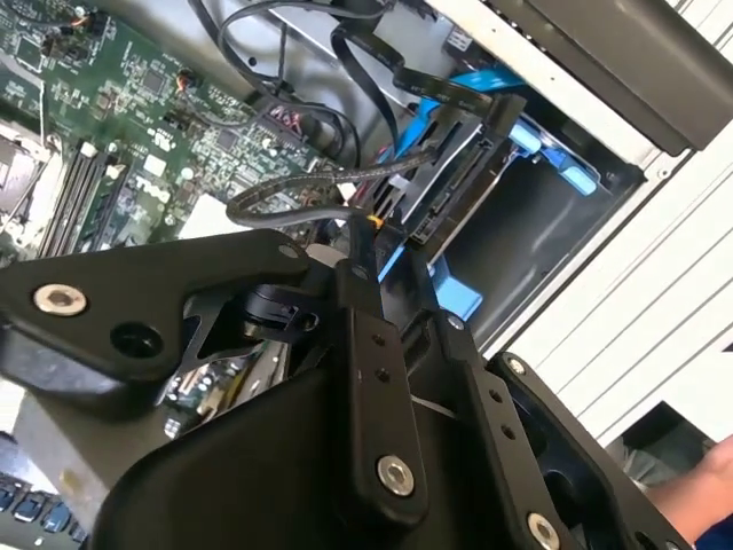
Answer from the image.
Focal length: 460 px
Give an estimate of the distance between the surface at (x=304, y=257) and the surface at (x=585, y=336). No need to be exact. 37 cm
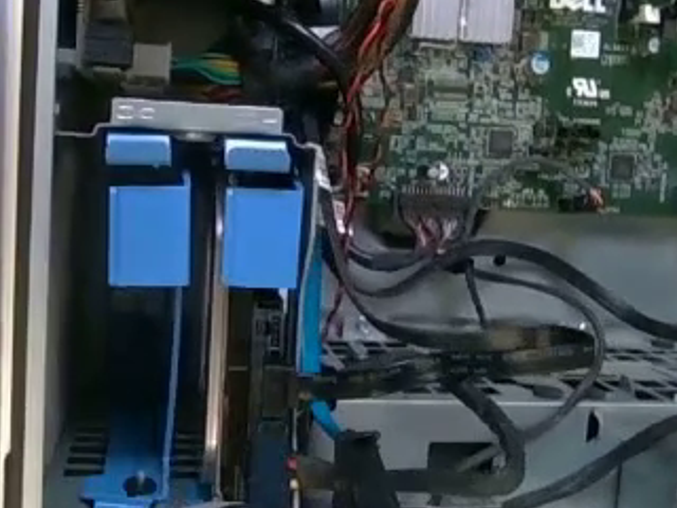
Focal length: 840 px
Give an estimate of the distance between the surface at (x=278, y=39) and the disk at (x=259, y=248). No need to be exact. 10 cm
